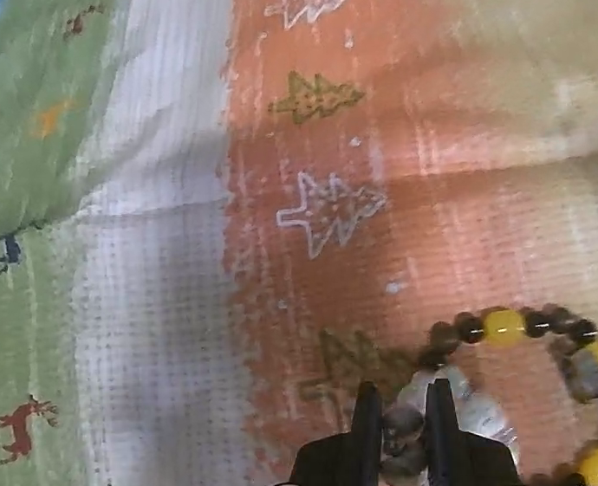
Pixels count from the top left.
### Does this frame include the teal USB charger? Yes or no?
No

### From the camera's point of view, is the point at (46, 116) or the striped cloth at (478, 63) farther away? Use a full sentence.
Of the pair the striped cloth at (478, 63) and the point at (46, 116), the one farther out is the point at (46, 116).

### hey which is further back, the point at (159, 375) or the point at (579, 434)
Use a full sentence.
Depth comparison of the point at (159, 375) and the point at (579, 434): the farther is the point at (159, 375).

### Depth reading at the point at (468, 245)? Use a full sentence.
From the lens, the point at (468, 245) is about 186 mm away.

